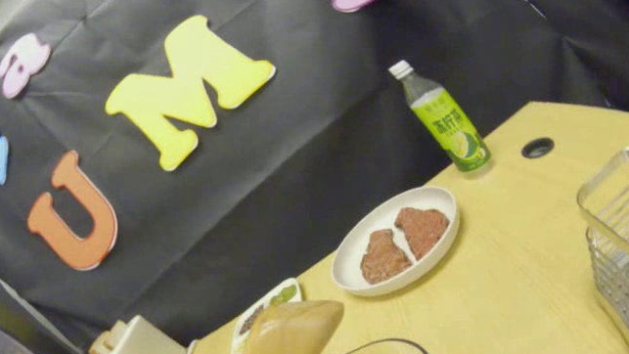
Of the surface at 455,271 and the surface at 371,196, the more remote from the camera is the surface at 371,196.
Looking through the camera, the surface at 378,149 is about 27.0 inches away.
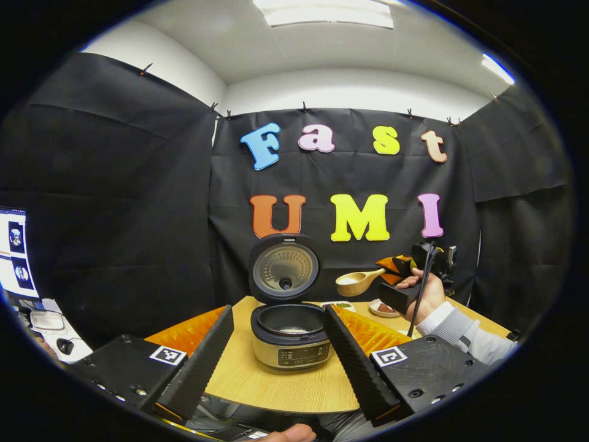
Of the surface at 389,349 and the surface at 320,114, the more remote from the camera is the surface at 320,114.
Looking through the camera, the surface at 415,189 is about 42.1 inches away.
